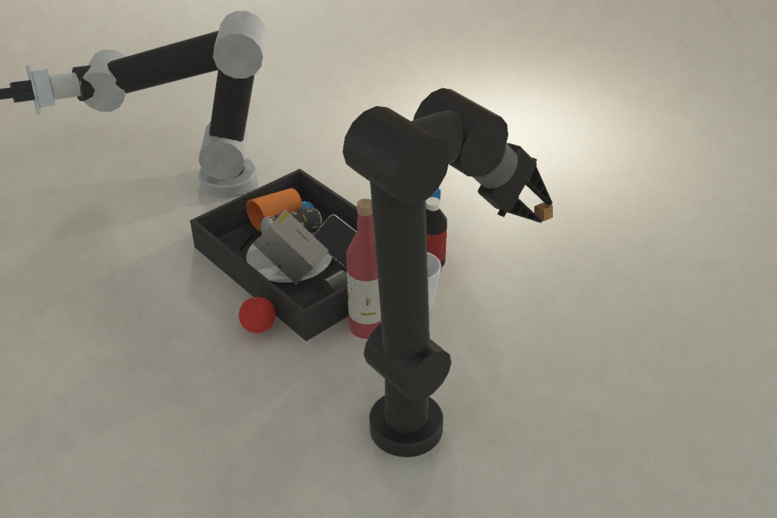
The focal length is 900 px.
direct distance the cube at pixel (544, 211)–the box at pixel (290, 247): 2 feet
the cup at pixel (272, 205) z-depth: 6 feet
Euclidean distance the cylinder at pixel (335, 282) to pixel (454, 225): 1 foot
